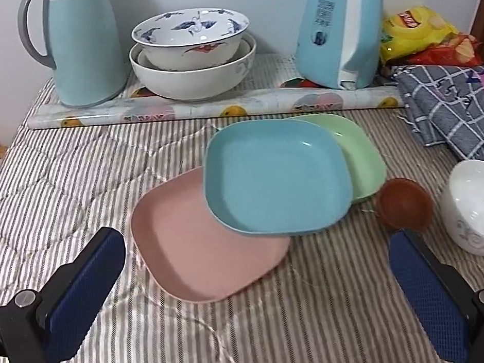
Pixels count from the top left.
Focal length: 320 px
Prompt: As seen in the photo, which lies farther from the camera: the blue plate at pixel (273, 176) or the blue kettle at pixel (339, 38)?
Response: blue kettle

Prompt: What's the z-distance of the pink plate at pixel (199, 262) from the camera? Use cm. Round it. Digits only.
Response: 29

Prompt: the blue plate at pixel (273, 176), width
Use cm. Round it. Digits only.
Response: 14

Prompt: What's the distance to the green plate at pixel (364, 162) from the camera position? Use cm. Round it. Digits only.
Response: 38

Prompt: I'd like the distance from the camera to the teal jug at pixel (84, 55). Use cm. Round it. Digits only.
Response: 41

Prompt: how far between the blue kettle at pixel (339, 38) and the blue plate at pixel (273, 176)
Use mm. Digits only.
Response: 247

